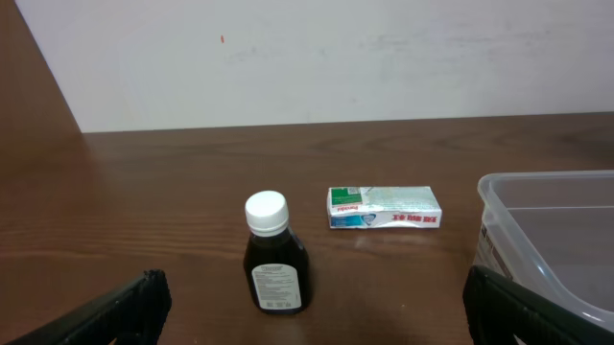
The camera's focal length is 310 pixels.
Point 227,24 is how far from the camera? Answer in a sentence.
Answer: From where the picture was taken, point 227,24 is about 52.0cm away.
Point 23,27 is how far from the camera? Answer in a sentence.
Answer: From where the picture was taken, point 23,27 is about 54.0cm away.
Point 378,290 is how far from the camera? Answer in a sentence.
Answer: From where the picture was taken, point 378,290 is about 28.2cm away.
